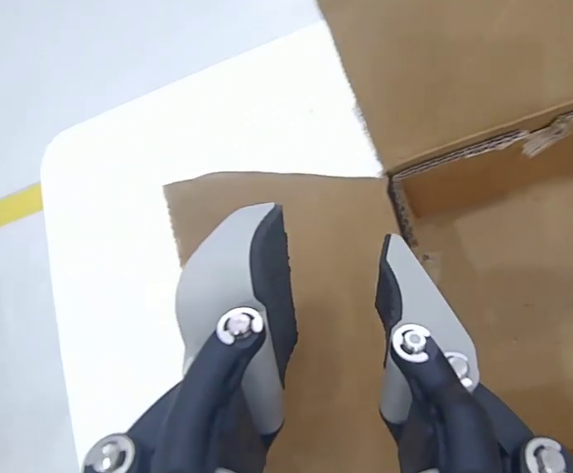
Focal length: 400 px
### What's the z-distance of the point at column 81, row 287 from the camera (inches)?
About 19.6 in.

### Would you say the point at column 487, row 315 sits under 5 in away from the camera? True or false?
False.

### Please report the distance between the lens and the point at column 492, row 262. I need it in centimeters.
About 32.9 cm.

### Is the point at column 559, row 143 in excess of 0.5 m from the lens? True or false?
False.

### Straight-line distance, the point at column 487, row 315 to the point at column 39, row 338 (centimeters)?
About 143.8 cm.

